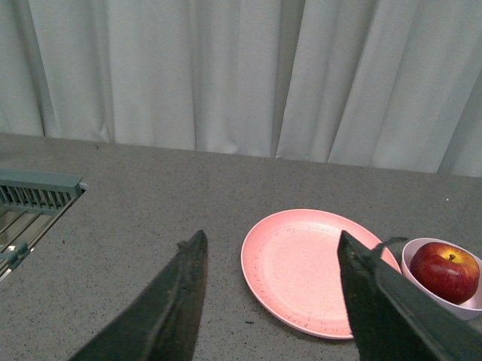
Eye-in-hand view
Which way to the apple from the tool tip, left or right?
right
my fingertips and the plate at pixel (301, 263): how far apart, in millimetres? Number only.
378
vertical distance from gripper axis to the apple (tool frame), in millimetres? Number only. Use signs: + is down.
+219
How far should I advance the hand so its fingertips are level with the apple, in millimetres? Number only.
194
